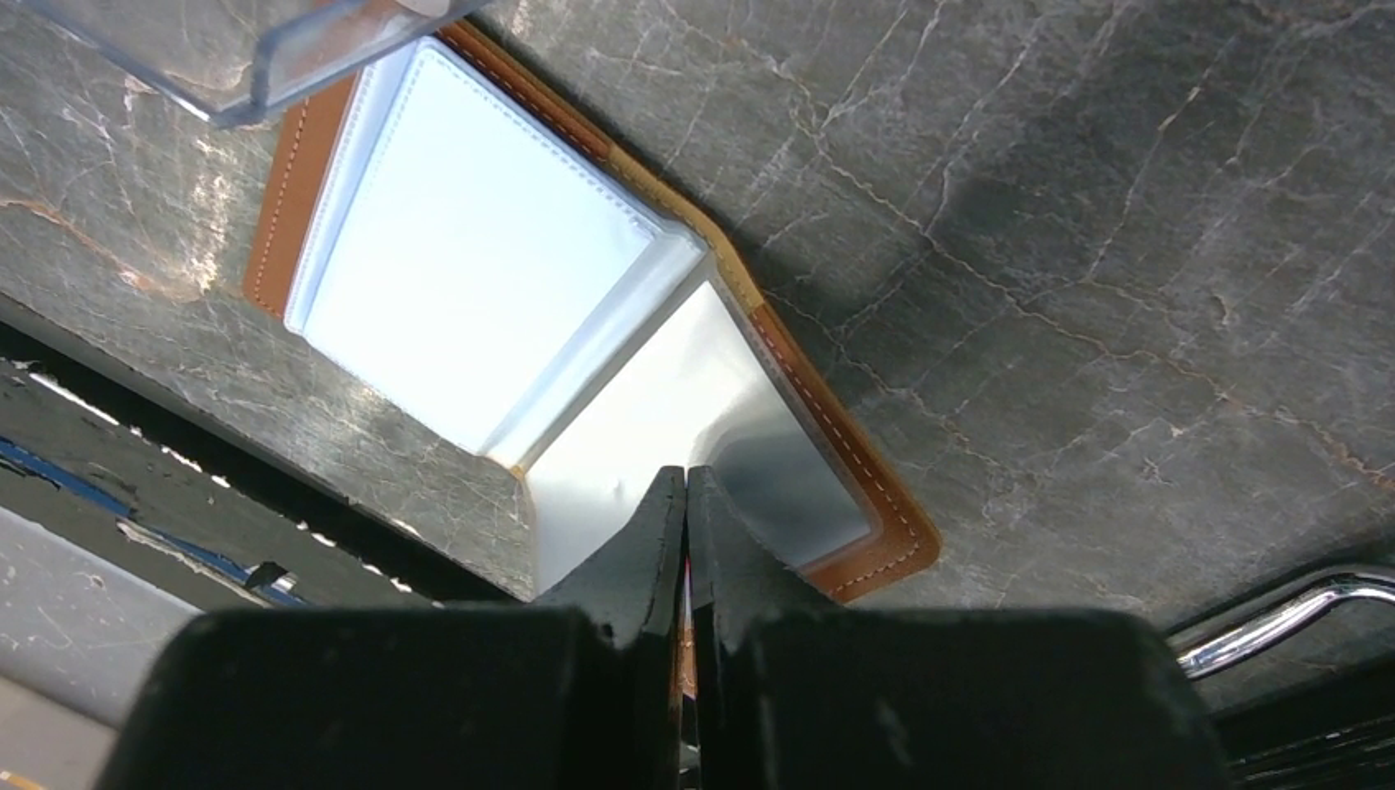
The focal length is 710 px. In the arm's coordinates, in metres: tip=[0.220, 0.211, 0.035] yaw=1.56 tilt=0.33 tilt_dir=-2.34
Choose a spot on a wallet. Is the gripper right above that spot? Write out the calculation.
Wallet: pixel (486, 262)
Spot straight below the gripper: (699, 451)
Gap right in the picture ≈ -0.052 m
Gap up in the picture ≈ 0.033 m
Picture right, in the arm's axes = (cos(yaw), sin(yaw)) = (cos(1.56), sin(1.56)) = (0.011, 1.000)
Picture up, in the arm's axes = (-sin(yaw), cos(yaw)) = (-1.000, 0.011)
Move = gap right × picture right + gap up × picture up = -0.052 × (0.011, 1.000) + 0.033 × (-1.000, 0.011) = (-0.034, -0.052) m
Goal = tip + move = (0.220, 0.211) + (-0.034, -0.052) = (0.186, 0.159) m
Distance to move = √((-0.034)² + (-0.052)²) = 0.062 m
Lined up (within 0.02 m)? 0.062 ≥ 0.02, so no
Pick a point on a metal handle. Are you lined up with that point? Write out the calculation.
Metal handle: pixel (1265, 618)
Spot straight below the gripper: (699, 451)
Gap right in the picture ≈ 0.130 m
Gap up in the picture ≈ -0.035 m
Picture right, in the arm's axes = (cos(yaw), sin(yaw)) = (cos(1.56), sin(1.56)) = (0.011, 1.000)
Picture up, in the arm's axes = (-sin(yaw), cos(yaw)) = (-1.000, 0.011)
Move = gap right × picture right + gap up × picture up = 0.130 × (0.011, 1.000) + (-0.035) × (-1.000, 0.011) = (0.036, 0.130) m
Goal = tip + move = (0.220, 0.211) + (0.036, 0.130) = (0.256, 0.341) m
Distance to move = √(0.036² + 0.130²) = 0.135 m
Lined up (within 0.02 m)? 0.135 ≥ 0.02, so no
